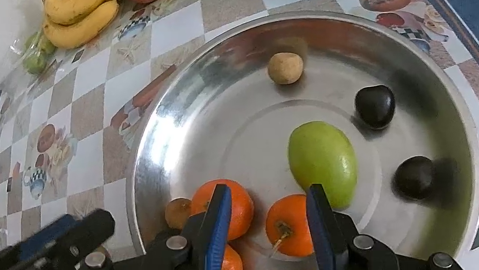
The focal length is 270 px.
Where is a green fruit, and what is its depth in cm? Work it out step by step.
Position in the image: (322, 154)
Edge pixels: (289, 139), (356, 181)
Apparent size = sqrt((356 - 289)**2 + (181 - 139)**2) = 79 px
Actual size ~ 4.6 cm
Depth = focal length * actual size / apparent size = 270 * 4.6 / 79 = 15.7 cm
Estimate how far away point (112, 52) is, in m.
0.29
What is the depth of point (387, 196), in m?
0.16
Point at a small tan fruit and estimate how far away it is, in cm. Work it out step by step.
Position in the image: (285, 66)
Edge pixels: (267, 68), (303, 68)
Apparent size = 303 - 267 = 36 px
Actual size ~ 2.6 cm
Depth = focal length * actual size / apparent size = 270 * 2.6 / 36 = 19.5 cm
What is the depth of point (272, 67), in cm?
19.9
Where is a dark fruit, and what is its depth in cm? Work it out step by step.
Position in the image: (373, 100)
Edge pixels: (372, 86), (379, 129)
Apparent size = sqrt((379 - 372)**2 + (129 - 86)**2) = 44 px
Actual size ~ 2.8 cm
Depth = focal length * actual size / apparent size = 270 * 2.8 / 44 = 17.2 cm
